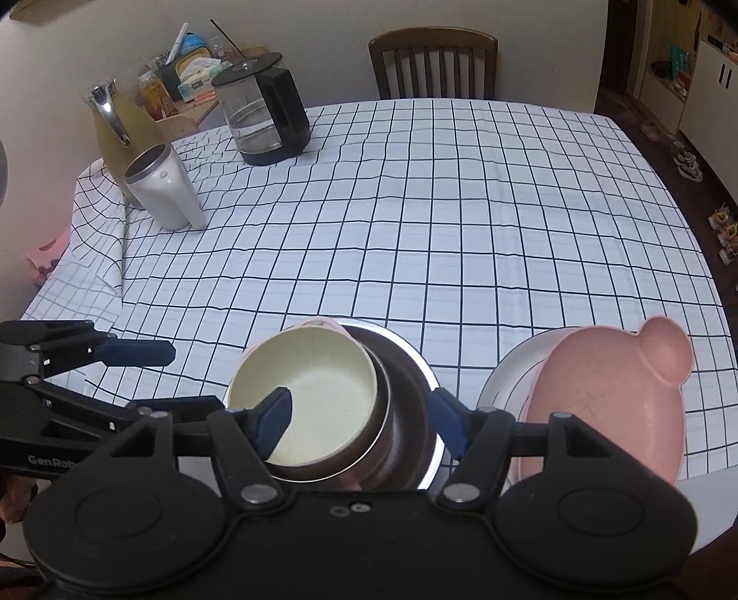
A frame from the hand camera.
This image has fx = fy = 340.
### Is point x=481, y=275 farther from the camera than point x=142, y=287?
nope

### Depth ordering question: point x=629, y=299 in front of point x=440, y=159 relative to the camera?
yep

### Quick one: depth of point x=242, y=76? Answer in centimetres. Answer in a sentence.
The camera sees point x=242, y=76 at a depth of 41.2 centimeters.

### Can you tell how far point x=132, y=96 is from the camera? Answer in centimetres. Answer in a sentence.
Looking through the camera, point x=132, y=96 is about 68.9 centimeters away.

